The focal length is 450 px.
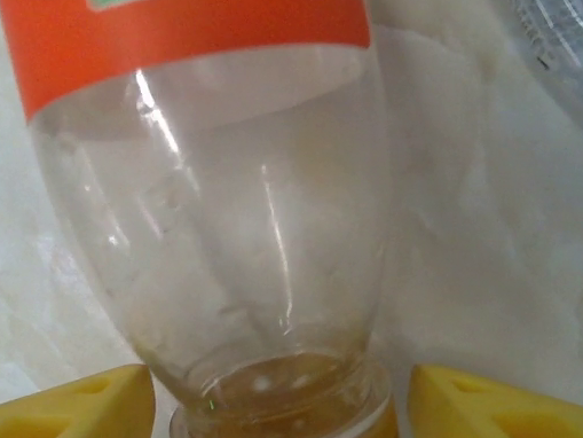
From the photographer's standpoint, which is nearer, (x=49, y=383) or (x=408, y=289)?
(x=408, y=289)

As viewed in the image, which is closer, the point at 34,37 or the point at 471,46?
the point at 34,37

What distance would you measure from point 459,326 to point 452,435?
3.3 cm

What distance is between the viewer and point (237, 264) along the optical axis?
2.87 inches

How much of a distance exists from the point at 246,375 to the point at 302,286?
0.059 ft

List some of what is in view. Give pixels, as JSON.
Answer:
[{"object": "orange-label bottle", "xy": [255, 224]}]

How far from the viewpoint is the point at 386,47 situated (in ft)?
0.33

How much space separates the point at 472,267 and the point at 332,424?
47 millimetres

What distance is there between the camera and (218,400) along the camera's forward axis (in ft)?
0.26

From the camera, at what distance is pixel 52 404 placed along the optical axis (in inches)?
2.83

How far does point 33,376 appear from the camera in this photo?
12.6cm

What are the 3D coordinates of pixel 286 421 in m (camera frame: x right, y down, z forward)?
(-0.001, 0.035, 0.077)

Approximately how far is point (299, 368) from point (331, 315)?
11 millimetres

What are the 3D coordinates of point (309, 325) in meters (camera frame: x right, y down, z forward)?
(0.003, 0.019, 0.079)

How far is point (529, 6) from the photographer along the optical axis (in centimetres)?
9.4

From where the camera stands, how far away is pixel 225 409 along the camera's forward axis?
7.9 centimetres

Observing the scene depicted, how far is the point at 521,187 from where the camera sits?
0.320 ft

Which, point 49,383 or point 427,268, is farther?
point 49,383
